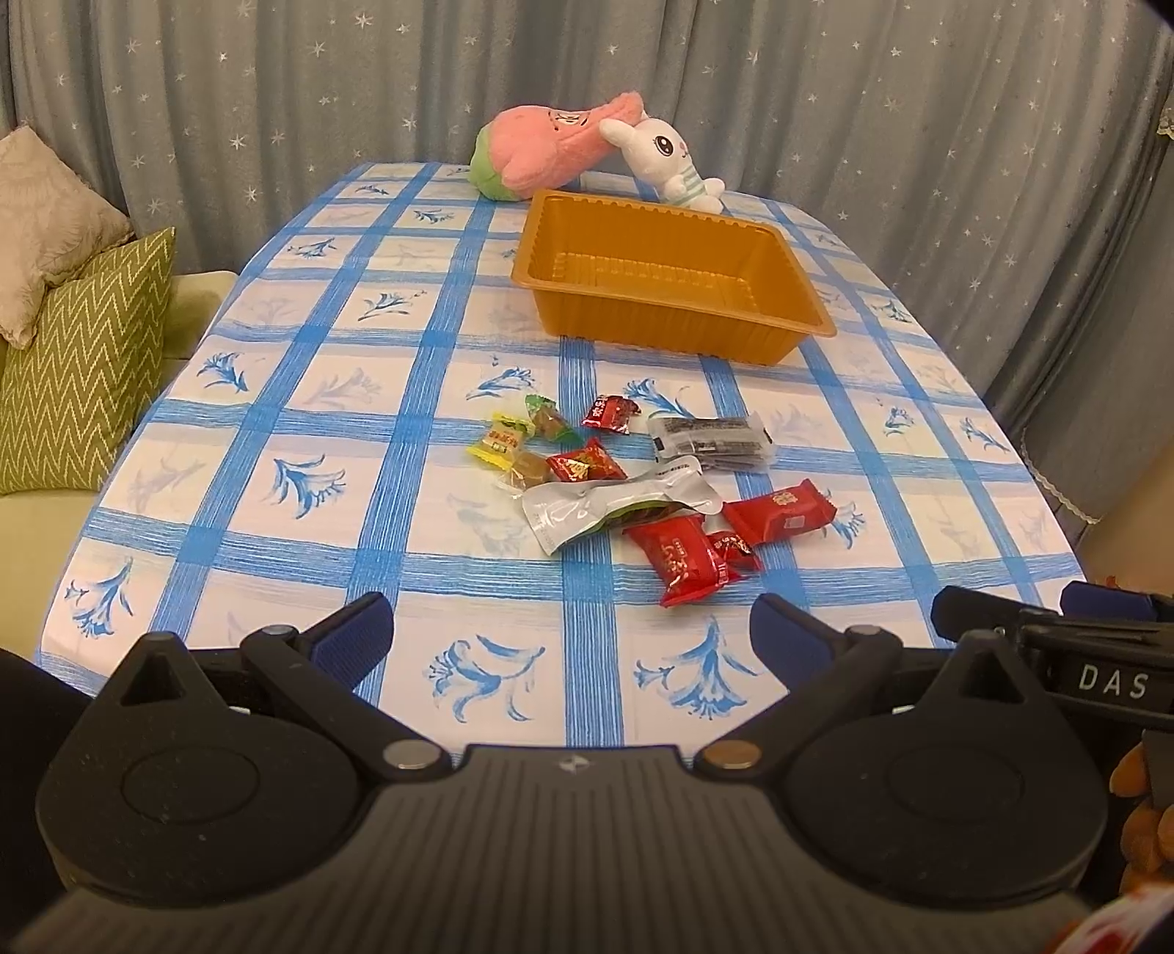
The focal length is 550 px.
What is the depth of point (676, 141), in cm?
61.3
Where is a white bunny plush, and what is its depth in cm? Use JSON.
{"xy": [671, 156], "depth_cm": 60.9}
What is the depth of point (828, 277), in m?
0.64
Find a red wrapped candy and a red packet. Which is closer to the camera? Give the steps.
Red wrapped candy: pixel (588, 463), depth ≈ 33.7 cm
Red packet: pixel (683, 561), depth ≈ 28.0 cm
Compare the depths: 28.0 < 33.7
Closer to the camera: red packet
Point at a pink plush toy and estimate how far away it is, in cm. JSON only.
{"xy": [547, 147], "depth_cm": 60.6}
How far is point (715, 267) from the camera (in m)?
0.57
